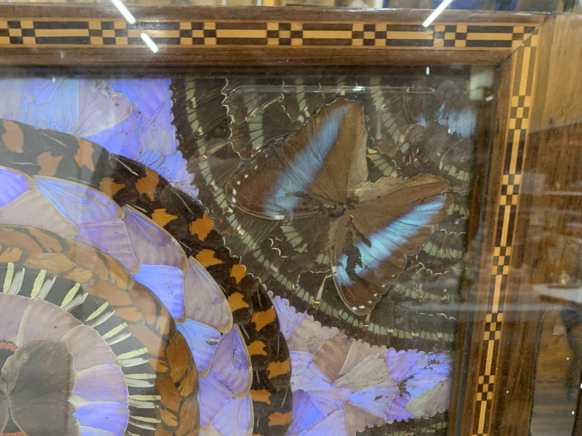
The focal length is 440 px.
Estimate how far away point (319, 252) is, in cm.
24.7
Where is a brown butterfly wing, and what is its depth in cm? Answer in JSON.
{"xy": [384, 235], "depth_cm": 24.6}
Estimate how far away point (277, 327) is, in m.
0.252
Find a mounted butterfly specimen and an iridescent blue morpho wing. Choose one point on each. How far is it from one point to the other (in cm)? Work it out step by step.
Mounted butterfly specimen: pixel (342, 203), depth ≈ 24.2 cm
Iridescent blue morpho wing: pixel (306, 167), depth ≈ 23.8 cm
Offset in the image plane ≈ 2.8 cm
Depth offset = 24.2 - 23.8 = 0.4 cm
Distance = √(offset in the image plane² + depth offset²) = √(2.8² + 0.4²) = 2.8 cm
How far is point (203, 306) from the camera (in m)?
0.246
